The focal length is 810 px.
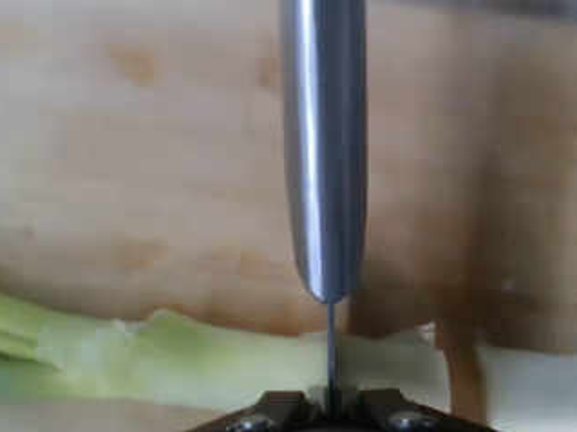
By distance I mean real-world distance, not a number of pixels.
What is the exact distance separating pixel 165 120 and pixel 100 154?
0.026 metres

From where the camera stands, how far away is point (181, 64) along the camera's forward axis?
0.288m

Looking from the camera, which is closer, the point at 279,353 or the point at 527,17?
the point at 279,353

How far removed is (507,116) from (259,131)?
87 millimetres

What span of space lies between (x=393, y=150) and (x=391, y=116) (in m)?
0.012

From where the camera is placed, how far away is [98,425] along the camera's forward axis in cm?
29.8

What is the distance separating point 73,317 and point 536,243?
16.4cm

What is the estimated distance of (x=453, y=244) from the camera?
0.285 meters

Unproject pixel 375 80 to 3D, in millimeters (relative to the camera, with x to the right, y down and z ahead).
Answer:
(30, -48, 283)

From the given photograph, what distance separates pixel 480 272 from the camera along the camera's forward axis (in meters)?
0.285

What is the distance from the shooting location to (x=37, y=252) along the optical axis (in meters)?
0.296

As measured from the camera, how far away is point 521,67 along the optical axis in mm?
279

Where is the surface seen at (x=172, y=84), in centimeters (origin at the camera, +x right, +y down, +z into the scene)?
(-4.1, -4.6, 28.8)

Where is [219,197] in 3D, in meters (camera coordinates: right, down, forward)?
(-0.024, -0.006, 0.290)

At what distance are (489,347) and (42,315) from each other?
156 mm

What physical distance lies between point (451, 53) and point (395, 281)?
8.3 cm

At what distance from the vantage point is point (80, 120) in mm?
292

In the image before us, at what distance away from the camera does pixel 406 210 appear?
0.285 metres

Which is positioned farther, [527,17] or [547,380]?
[527,17]

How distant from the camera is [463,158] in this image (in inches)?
11.12
